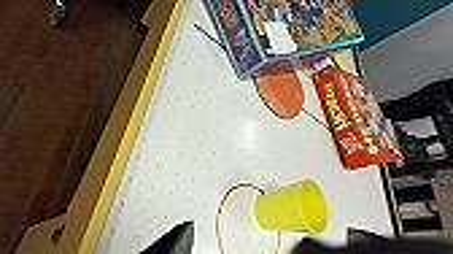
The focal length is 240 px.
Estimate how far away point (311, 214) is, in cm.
35.8
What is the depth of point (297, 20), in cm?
47.8
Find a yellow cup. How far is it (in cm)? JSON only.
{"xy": [289, 206], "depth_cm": 31.5}
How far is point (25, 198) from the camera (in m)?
0.792
